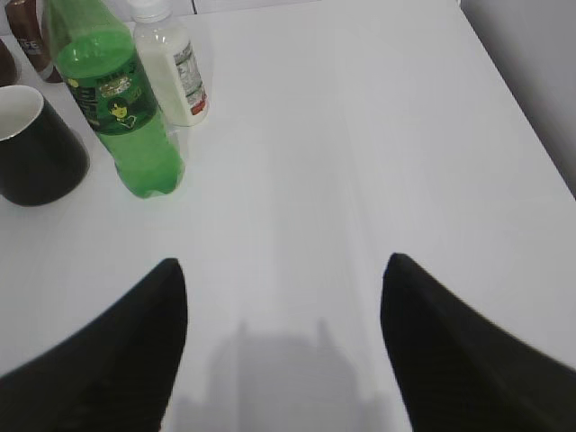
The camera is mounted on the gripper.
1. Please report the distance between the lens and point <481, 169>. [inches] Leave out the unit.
15.1
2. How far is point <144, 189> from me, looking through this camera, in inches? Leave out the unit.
14.9
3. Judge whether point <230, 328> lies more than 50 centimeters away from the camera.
No.
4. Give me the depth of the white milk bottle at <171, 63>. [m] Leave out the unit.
0.377
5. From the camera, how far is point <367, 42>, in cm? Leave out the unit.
52.0
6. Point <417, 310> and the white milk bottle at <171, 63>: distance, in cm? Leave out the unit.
33.9
